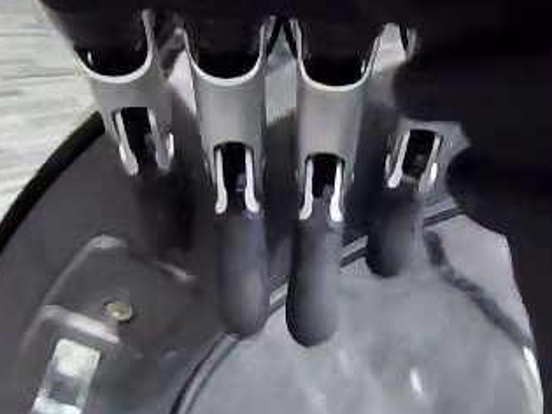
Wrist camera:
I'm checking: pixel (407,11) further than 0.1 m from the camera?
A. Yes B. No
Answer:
B
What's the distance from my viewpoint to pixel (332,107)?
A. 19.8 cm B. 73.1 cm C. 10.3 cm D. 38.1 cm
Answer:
C
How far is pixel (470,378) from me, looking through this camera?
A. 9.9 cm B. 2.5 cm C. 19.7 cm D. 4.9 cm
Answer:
C
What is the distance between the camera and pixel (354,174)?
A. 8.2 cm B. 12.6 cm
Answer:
B
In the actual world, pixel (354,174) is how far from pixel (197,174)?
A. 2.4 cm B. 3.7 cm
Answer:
B
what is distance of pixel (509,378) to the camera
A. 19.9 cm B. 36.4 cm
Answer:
A
